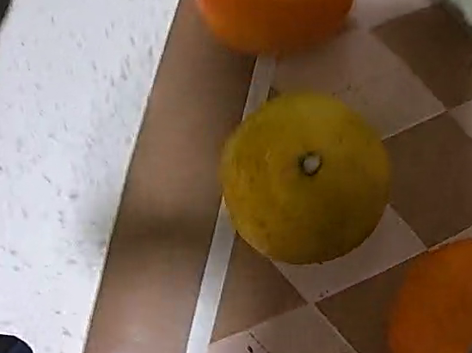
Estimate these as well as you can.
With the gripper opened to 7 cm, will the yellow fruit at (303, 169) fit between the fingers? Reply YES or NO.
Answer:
YES
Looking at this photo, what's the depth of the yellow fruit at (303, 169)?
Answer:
148 mm
